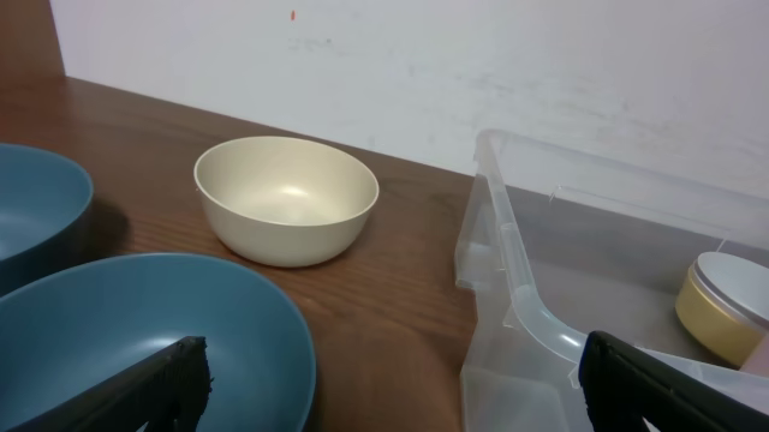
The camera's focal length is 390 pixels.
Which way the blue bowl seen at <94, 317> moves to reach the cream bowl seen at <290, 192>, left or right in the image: right.
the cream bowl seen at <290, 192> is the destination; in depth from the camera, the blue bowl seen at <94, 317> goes farther
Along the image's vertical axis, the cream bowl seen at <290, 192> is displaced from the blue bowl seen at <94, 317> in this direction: up.
